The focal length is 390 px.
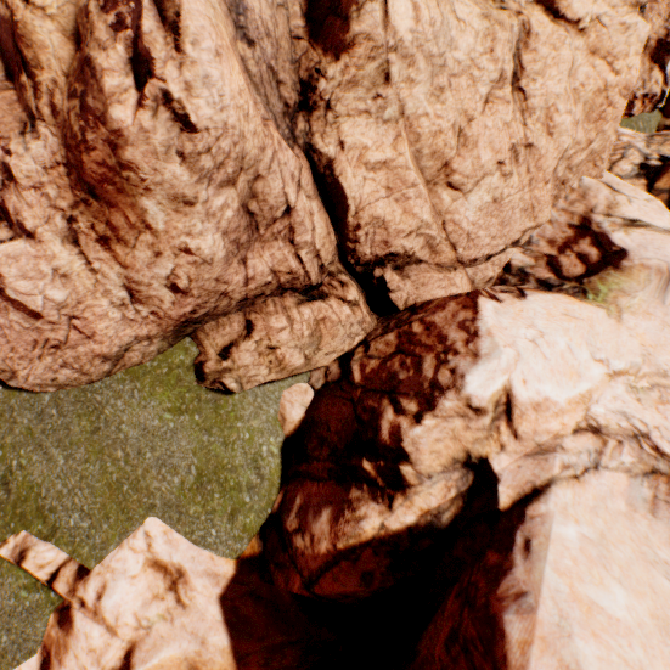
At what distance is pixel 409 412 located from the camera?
17.6ft

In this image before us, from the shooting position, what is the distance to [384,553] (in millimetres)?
5281

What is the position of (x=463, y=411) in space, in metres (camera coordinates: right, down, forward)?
(1.71, 1.02, 5.20)

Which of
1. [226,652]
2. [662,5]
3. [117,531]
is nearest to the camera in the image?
[226,652]

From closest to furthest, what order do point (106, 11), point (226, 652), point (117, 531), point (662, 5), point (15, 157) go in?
point (106, 11), point (15, 157), point (226, 652), point (117, 531), point (662, 5)

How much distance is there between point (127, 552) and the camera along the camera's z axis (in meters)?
6.18

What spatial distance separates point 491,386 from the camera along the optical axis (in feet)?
17.0

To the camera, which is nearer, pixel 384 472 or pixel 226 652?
pixel 384 472

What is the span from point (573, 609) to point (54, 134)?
7792mm

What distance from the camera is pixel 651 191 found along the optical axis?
778 cm

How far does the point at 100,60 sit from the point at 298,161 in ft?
8.49

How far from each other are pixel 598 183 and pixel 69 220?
30.4 ft

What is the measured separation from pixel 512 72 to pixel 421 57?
5.66 feet

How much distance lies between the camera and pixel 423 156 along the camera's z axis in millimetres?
6436

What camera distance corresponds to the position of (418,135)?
6.26 meters

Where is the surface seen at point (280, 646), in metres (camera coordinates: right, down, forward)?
(-0.83, 4.69, 5.97)

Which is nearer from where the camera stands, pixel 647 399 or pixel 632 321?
pixel 647 399

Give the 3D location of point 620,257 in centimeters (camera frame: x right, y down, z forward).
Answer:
(491, -134, 665)

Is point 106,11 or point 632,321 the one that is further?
point 632,321

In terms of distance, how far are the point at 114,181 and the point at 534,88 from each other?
667 centimetres

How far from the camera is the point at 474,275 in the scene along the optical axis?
24.4 ft

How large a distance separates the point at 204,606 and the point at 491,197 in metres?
8.24

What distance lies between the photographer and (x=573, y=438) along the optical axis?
17.5 ft
